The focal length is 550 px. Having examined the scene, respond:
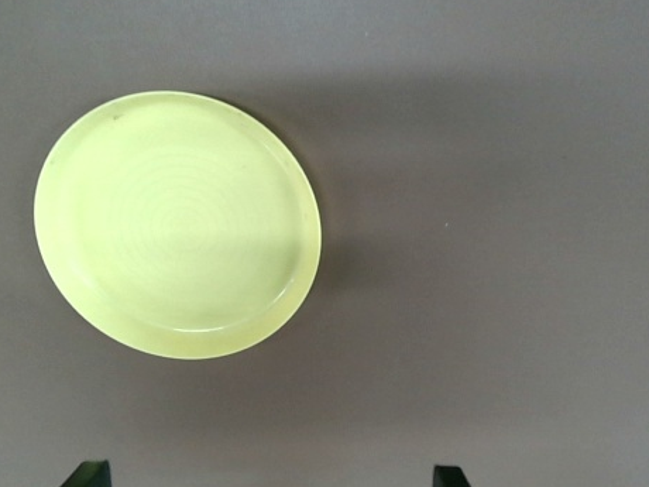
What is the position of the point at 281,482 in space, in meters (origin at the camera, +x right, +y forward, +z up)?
(-0.037, 0.454, -0.204)

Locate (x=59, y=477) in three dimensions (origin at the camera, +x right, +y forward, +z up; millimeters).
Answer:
(-226, 447, -200)

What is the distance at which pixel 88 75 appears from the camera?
0.34m

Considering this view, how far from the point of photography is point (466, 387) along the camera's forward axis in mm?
424

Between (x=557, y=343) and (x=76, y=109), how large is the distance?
1.228ft

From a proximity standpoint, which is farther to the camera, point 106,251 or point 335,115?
point 106,251

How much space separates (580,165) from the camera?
0.36 metres

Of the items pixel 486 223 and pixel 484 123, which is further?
pixel 486 223

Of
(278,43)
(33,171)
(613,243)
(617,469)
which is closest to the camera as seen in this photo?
(278,43)

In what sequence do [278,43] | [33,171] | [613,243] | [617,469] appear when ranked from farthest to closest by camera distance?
1. [617,469]
2. [613,243]
3. [33,171]
4. [278,43]

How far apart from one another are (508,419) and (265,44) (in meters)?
0.34

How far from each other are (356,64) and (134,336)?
24.1cm

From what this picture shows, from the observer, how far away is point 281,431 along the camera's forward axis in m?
0.43

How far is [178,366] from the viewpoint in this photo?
412mm

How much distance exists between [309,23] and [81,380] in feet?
1.01

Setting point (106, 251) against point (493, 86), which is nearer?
point (493, 86)

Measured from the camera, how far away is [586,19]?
0.33 meters

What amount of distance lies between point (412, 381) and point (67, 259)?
0.880 feet

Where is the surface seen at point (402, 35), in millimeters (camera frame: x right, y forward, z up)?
(46, 333, 123)

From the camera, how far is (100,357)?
407mm

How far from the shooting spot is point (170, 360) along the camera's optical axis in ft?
1.34

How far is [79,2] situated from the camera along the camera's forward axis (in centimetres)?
32.1

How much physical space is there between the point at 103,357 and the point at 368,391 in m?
0.21
